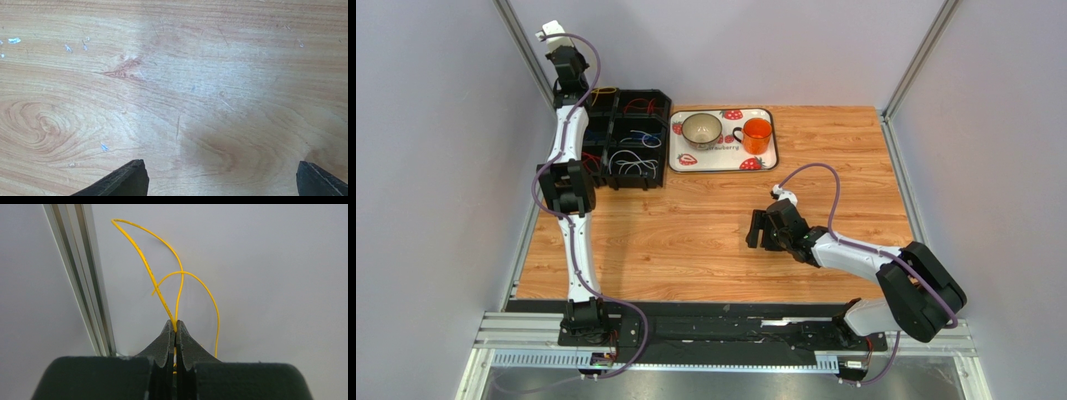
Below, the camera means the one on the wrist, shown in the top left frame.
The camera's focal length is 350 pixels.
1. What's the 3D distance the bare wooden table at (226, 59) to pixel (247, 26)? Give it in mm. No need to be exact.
17 mm
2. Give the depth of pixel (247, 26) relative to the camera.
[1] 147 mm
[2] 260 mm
1
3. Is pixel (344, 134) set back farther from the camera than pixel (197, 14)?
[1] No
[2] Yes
1
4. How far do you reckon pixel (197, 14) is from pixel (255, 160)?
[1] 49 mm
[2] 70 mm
2
